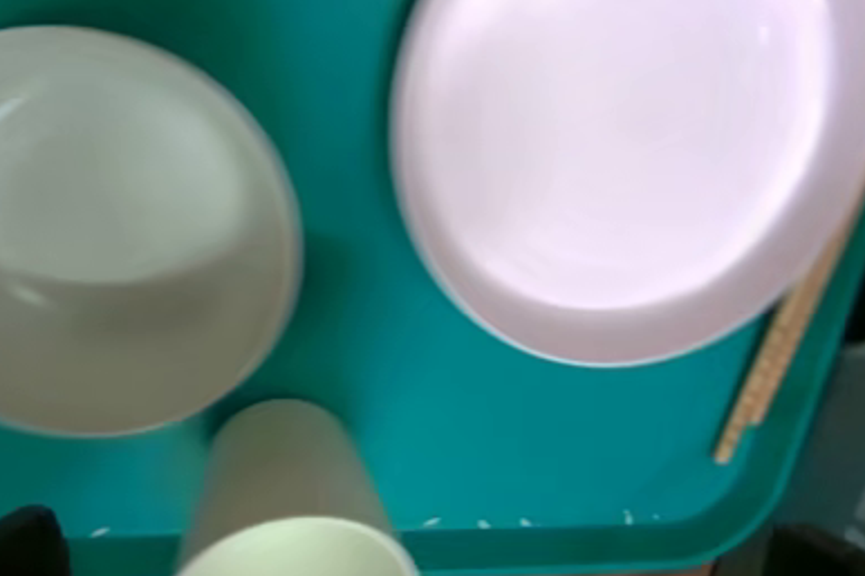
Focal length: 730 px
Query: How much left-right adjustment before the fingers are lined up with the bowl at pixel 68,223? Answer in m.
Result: 0.115 metres left.
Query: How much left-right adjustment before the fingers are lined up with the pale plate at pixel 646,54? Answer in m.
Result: 0.083 metres right.
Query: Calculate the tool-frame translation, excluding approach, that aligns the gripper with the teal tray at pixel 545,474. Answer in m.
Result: 0.058 metres right, then 0.146 metres down.
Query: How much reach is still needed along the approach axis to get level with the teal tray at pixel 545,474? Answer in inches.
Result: Approximately 7.3 inches.
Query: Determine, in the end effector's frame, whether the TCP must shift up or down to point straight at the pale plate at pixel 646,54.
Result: Up.
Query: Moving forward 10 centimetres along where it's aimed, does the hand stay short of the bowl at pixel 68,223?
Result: Yes.
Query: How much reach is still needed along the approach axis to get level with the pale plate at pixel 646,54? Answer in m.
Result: Approximately 0.203 metres.
